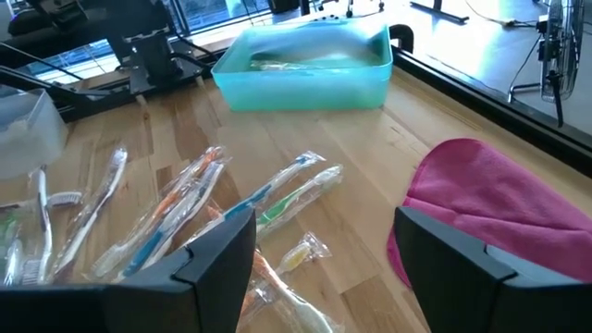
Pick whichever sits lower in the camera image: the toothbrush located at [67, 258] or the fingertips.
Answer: the toothbrush located at [67, 258]
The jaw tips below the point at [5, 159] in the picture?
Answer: yes
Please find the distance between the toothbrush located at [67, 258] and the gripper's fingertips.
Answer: 32 cm
